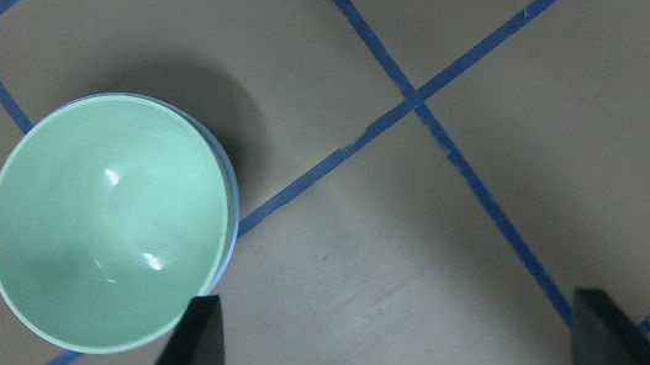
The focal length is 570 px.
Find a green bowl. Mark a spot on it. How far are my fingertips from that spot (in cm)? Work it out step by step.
Where the fingertips would meet: pixel (393, 304), depth: about 16.0 cm
Green bowl: pixel (114, 217), depth: about 41.5 cm
Forward = object depth - fingertip depth = 41.5 - 16.0 = 25.5 cm
Right of the fingertips: about -18.2 cm
Down from the fingertips: about 2.8 cm
Total distance = sqrt(forward^2 + right^2 + down^2) = sqrt(25.5^2 + (-18.2)^2 + 2.8^2) = 31.5 cm
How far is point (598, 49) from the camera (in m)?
0.417
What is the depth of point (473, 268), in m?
0.425
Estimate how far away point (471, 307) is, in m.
0.426
